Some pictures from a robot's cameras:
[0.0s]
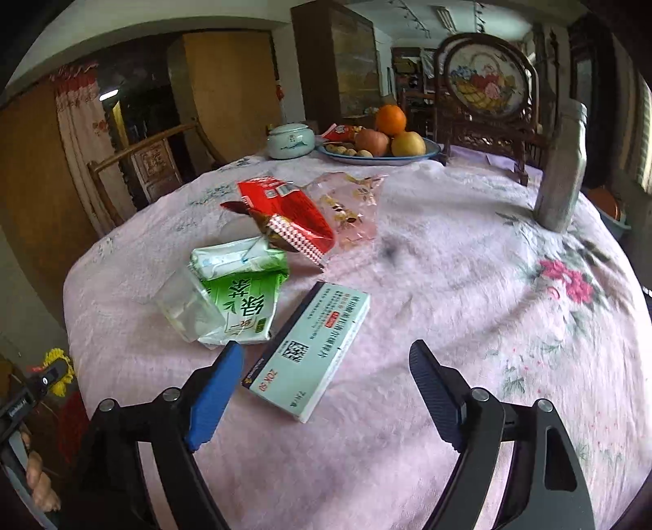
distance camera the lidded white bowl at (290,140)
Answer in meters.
0.575 metres.
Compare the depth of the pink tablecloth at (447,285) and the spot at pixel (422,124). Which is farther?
The spot at pixel (422,124).
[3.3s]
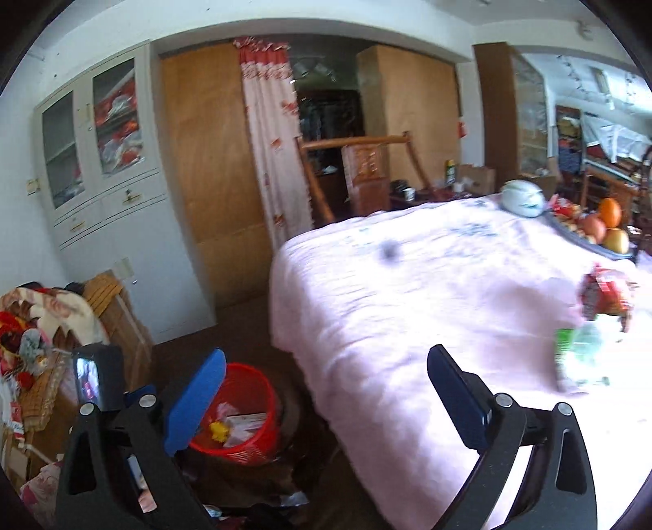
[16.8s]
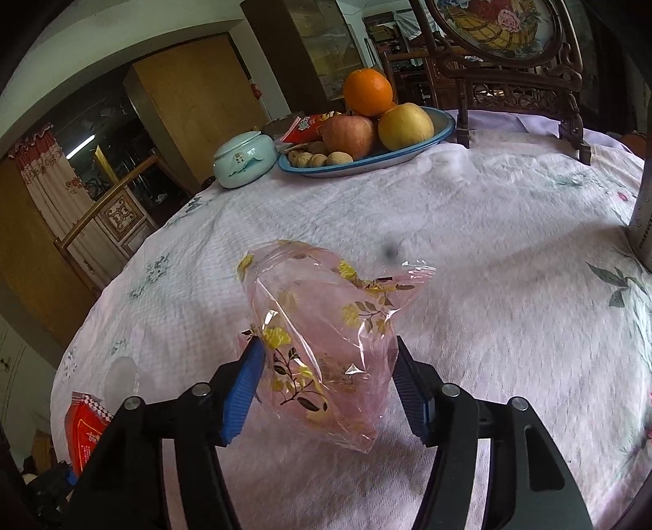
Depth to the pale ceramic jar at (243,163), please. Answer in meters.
0.409 metres.
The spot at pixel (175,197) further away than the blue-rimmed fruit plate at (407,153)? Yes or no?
Yes.
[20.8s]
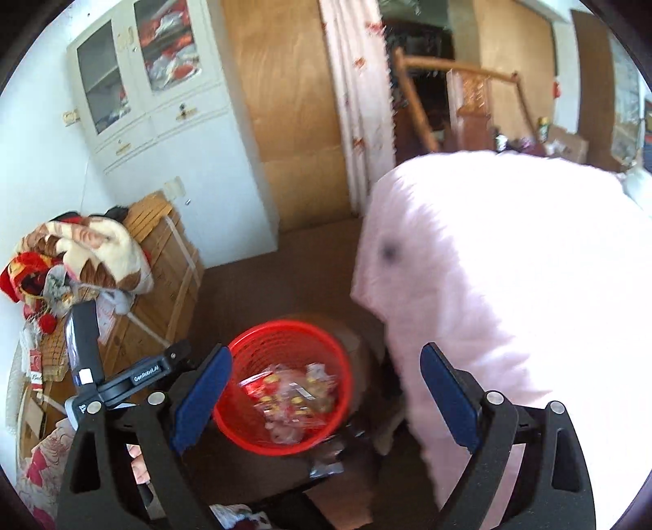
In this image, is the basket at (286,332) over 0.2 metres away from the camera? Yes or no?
Yes.
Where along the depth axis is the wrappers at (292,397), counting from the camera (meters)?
0.310 metres.
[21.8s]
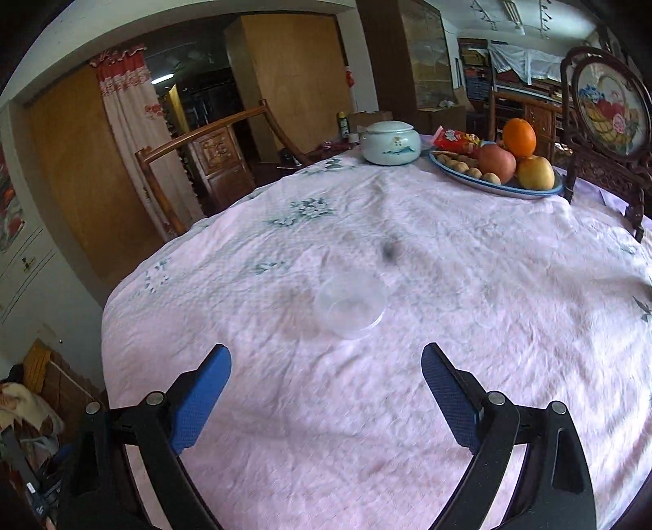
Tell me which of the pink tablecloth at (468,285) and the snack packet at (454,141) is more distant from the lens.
The snack packet.
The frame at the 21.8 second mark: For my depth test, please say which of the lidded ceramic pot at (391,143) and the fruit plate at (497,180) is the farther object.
The lidded ceramic pot.
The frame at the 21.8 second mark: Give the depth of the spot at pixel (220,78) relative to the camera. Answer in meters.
2.631 metres.
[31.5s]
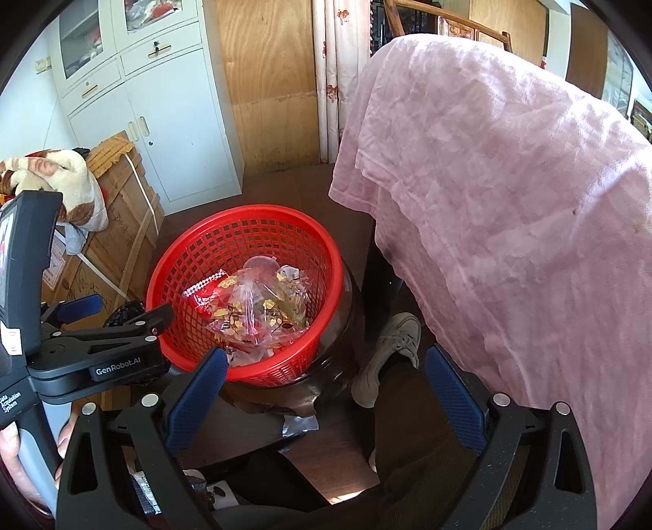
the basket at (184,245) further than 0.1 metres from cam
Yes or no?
Yes.
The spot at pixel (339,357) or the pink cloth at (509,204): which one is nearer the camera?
The pink cloth at (509,204).
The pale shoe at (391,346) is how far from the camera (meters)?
0.455 metres.
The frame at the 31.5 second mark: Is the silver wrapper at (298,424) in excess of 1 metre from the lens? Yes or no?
No.
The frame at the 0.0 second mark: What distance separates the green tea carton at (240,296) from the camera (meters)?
0.199 metres.
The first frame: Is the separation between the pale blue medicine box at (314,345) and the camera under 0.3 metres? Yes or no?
Yes.
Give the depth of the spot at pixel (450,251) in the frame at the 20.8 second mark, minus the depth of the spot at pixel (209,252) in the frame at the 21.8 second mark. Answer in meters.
-0.182 metres.
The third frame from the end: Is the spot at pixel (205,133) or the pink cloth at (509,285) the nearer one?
The pink cloth at (509,285).
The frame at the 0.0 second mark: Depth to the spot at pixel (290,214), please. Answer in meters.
0.221 metres.
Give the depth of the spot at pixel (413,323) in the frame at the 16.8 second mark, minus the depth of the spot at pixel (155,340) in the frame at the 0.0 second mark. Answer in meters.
-0.050 metres.
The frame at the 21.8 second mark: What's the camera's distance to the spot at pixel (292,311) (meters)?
0.239 metres.
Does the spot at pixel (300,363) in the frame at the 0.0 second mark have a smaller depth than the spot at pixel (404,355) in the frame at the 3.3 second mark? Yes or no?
Yes.
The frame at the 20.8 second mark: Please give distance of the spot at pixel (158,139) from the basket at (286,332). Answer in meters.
1.157 metres.
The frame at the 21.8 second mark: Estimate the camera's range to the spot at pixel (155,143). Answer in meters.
1.139 metres.
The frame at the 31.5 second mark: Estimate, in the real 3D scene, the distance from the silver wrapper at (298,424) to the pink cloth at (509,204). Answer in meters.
0.681 metres.
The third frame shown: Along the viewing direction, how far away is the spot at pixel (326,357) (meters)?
0.089 metres.
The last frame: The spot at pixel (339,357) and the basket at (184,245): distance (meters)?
0.309 metres.
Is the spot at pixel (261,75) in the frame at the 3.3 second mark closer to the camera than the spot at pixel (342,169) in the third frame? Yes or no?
No.
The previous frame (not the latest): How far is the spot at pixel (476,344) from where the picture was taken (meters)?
0.173 metres.
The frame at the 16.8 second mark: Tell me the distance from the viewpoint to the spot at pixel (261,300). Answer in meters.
0.102 metres.
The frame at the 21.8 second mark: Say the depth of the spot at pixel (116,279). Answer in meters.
1.246 metres.
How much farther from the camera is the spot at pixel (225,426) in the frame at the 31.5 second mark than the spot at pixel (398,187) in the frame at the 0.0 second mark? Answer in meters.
0.228 metres.
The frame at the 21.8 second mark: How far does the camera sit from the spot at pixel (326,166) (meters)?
0.511 metres.
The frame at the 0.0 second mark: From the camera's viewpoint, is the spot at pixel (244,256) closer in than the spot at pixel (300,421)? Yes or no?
No.
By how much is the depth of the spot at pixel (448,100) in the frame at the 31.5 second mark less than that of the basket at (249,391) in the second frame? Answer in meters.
0.375 metres.
